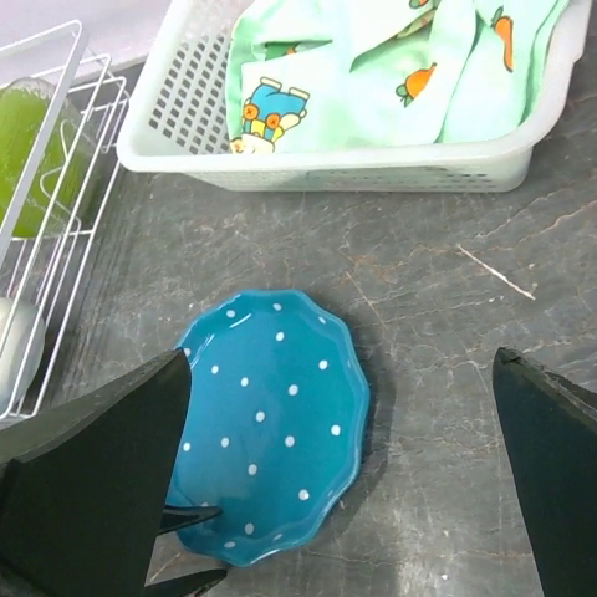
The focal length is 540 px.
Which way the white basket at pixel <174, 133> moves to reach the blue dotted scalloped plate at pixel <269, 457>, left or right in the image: right.
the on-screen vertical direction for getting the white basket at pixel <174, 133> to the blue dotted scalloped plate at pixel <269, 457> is down
